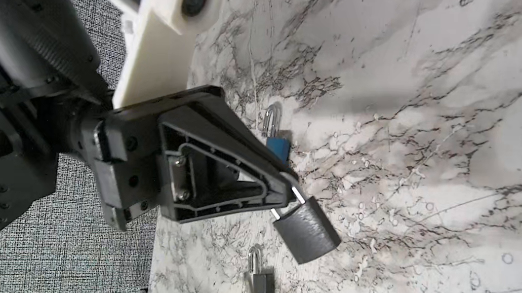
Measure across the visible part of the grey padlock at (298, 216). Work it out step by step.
True size ~ 2.7 cm
Opposite edges: (277, 230), (318, 204)
Size in the image = sqrt((318 - 277)**2 + (230 - 204)**2) = 49 px
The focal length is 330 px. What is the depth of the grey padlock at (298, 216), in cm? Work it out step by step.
Depth = focal length * true size / size in the image = 330 * 2.7 / 49 = 18.2 cm
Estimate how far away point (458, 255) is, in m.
0.20
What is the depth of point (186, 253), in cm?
58.2
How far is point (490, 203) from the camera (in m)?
0.19
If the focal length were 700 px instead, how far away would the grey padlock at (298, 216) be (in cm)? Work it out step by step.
Depth = focal length * true size / size in the image = 700 * 2.7 / 49 = 38.6 cm
